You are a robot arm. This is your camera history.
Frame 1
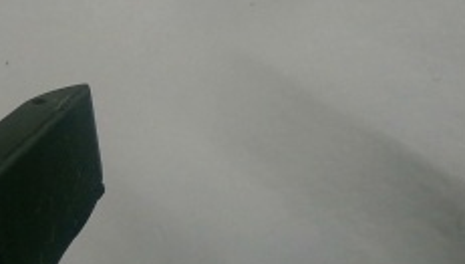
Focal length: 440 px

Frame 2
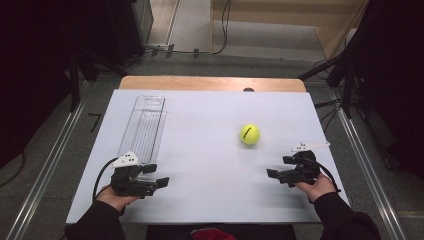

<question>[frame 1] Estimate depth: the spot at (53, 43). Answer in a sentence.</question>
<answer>The camera is 19.0 centimetres from the spot at (53, 43).</answer>
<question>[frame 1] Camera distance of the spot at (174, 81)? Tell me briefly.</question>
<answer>Close to 16.2 centimetres.</answer>
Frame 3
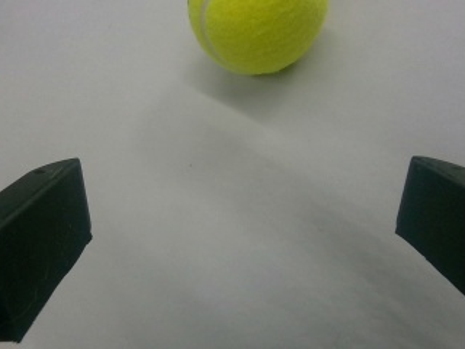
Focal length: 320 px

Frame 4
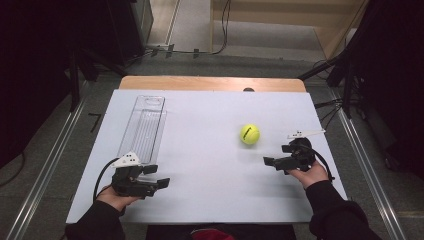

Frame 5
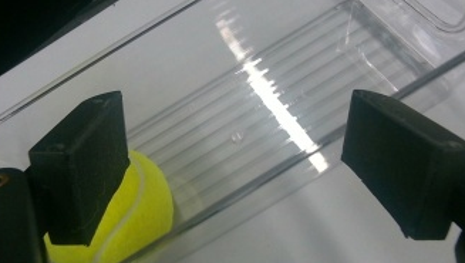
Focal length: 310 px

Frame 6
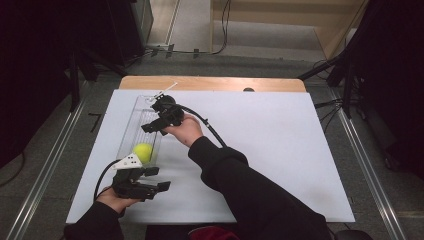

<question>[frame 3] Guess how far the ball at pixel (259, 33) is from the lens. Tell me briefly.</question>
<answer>Maybe 13.2 centimetres.</answer>
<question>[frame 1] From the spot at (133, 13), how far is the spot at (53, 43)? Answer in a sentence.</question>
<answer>It's about 3.9 centimetres.</answer>
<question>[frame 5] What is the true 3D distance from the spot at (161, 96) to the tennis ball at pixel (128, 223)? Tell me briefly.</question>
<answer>Just about 11.1 centimetres.</answer>
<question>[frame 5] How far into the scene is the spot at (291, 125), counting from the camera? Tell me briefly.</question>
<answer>Close to 19.9 centimetres.</answer>
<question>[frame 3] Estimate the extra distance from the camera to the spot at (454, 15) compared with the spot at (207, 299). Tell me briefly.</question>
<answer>Approximately 2.2 centimetres.</answer>
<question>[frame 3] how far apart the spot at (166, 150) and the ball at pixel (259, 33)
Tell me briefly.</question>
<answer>Just about 7.7 centimetres.</answer>
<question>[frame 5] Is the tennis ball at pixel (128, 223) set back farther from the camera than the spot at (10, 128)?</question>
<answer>No</answer>
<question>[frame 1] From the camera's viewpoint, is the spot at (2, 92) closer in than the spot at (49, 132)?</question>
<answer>No</answer>
